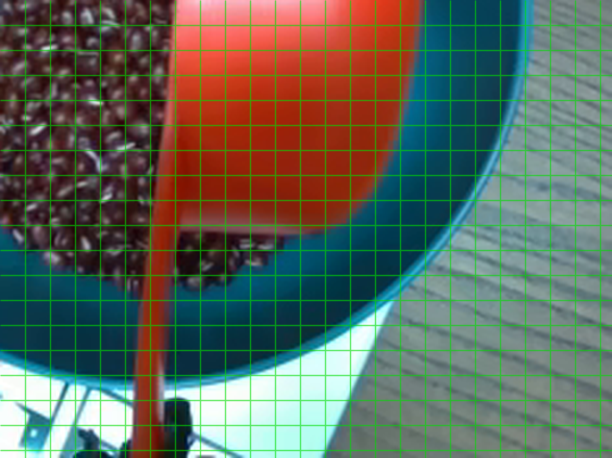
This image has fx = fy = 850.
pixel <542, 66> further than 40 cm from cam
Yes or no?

No.

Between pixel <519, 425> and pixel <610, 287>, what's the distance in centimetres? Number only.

5.1

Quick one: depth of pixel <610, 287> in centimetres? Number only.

28.1

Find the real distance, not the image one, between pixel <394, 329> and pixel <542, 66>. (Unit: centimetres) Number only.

9.7

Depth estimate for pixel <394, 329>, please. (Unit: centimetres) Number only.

28.1

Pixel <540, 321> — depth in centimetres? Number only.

28.1

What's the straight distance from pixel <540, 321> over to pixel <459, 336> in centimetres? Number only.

2.5

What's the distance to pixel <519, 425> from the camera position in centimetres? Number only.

28.0

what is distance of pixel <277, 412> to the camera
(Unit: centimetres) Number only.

25.8

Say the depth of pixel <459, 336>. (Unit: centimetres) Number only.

28.1

